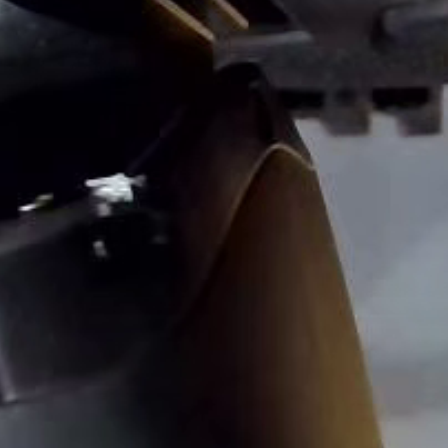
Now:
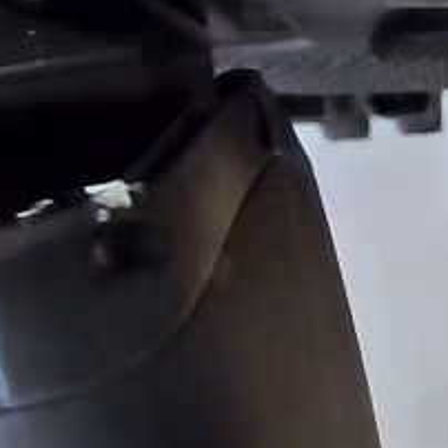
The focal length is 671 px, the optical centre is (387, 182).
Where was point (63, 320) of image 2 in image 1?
on the gripper
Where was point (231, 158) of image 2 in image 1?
on the gripper
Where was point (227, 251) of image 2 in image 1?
on the gripper
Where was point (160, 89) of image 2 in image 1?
on the gripper
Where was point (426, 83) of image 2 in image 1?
on the gripper
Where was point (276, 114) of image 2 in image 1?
on the gripper
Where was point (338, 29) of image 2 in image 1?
on the gripper
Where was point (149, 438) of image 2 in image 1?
on the gripper
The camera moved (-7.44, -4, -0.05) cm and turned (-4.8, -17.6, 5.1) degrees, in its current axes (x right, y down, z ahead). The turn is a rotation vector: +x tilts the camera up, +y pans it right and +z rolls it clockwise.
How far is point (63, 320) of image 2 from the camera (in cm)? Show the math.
Match in image 1: it moves with the camera, so can't triangulate
Depth by eye ≈ 4.1 cm
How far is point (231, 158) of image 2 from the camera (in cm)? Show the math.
Match in image 1: it moves with the camera, so can't triangulate
Depth by eye ≈ 5.6 cm
